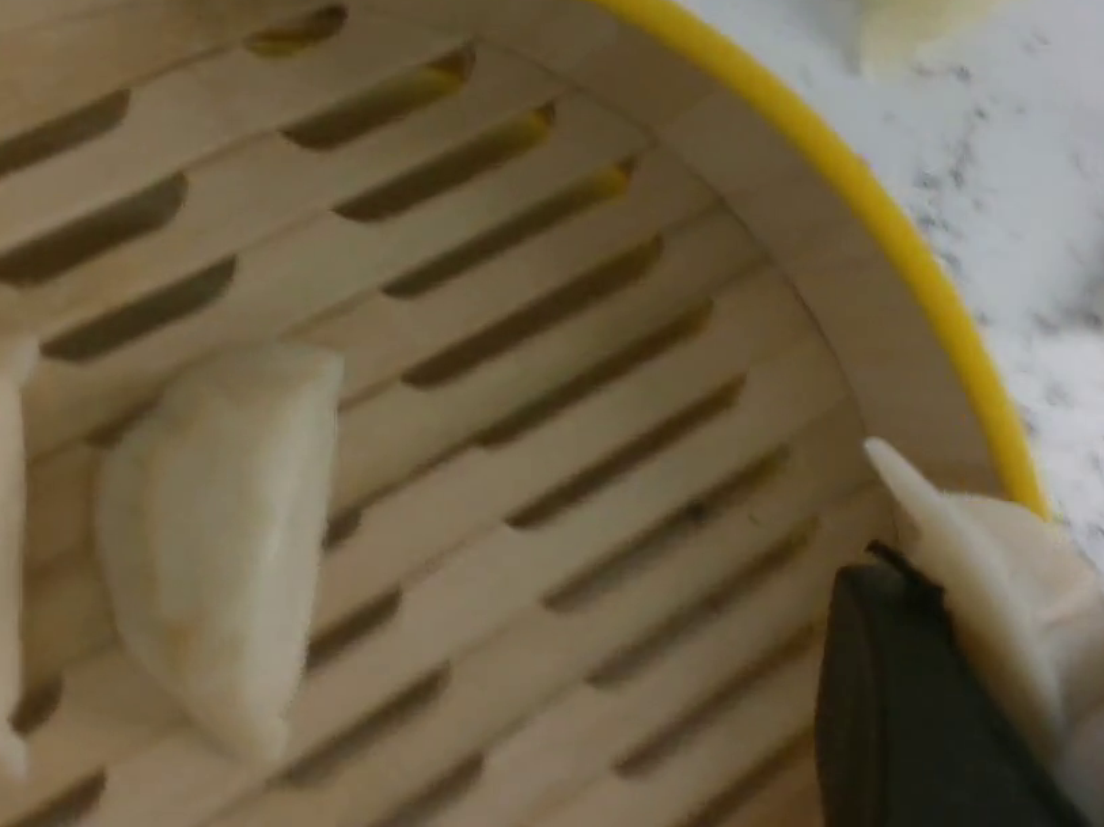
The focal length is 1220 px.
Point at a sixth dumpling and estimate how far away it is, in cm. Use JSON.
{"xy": [213, 478], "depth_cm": 17.2}
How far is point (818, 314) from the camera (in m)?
0.223
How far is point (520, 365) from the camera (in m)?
0.208
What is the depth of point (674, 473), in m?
0.216
